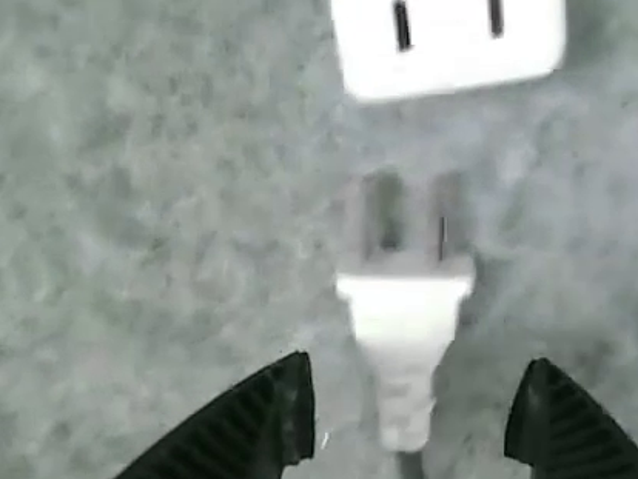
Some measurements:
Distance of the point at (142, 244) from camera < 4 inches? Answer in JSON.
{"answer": false}
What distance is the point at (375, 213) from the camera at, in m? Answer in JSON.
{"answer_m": 0.129}
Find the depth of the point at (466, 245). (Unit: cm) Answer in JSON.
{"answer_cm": 12.9}
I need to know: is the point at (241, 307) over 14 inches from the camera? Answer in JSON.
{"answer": false}
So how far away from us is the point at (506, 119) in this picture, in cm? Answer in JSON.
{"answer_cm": 11.8}
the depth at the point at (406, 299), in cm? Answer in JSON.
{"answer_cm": 12.9}
